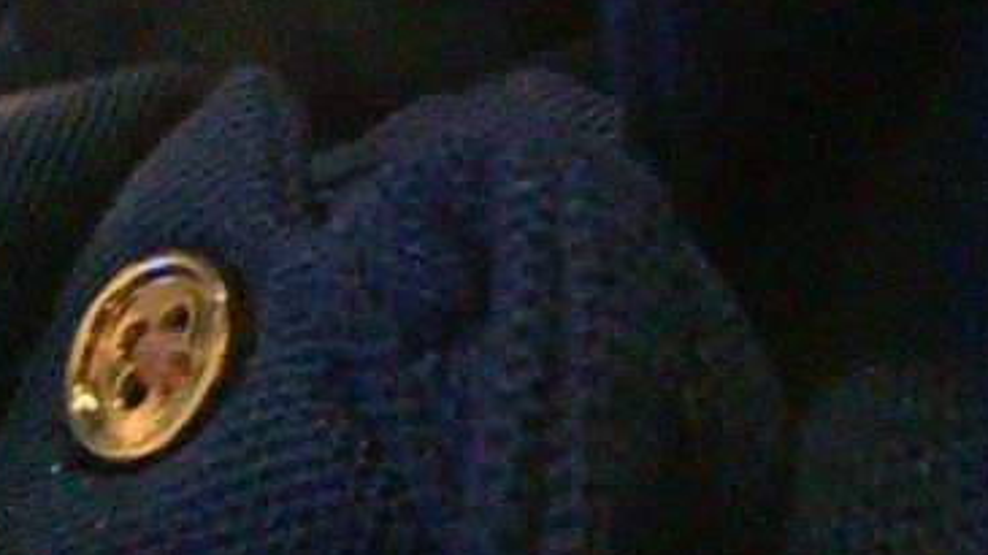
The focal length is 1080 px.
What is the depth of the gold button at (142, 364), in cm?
6.2
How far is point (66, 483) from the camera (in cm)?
6.4
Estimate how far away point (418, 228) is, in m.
0.06
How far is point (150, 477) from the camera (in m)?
0.06
